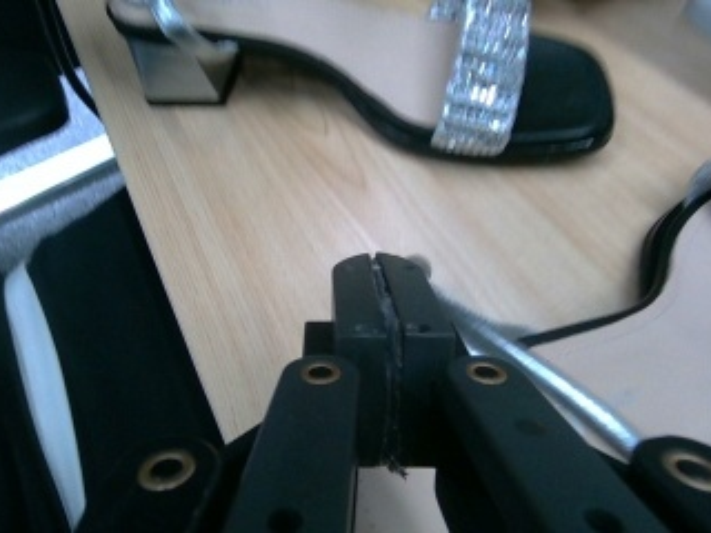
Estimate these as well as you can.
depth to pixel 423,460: 7.9 centimetres
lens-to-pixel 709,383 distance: 16.9 centimetres
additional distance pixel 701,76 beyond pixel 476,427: 17.7 centimetres
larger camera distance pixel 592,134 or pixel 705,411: pixel 592,134
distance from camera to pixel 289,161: 23.3 centimetres
